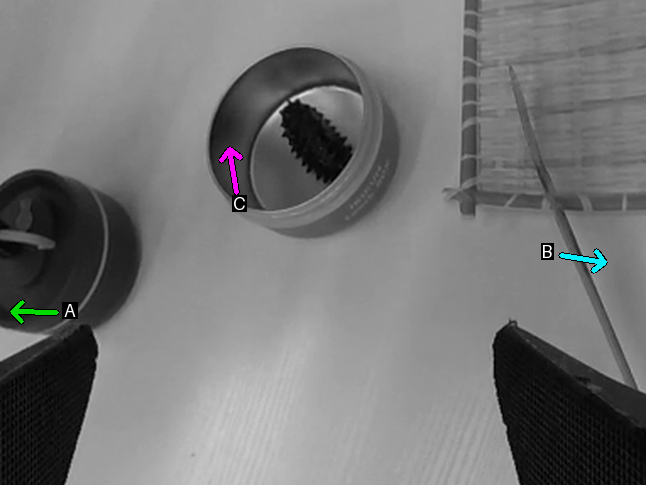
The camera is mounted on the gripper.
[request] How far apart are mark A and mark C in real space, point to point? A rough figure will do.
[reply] Close to 0.19 meters.
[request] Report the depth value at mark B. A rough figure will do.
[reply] I'd estimate 0.35 meters.
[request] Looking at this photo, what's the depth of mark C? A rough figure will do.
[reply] I'd say 0.44 meters.
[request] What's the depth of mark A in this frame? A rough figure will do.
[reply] It's about 0.46 meters away.
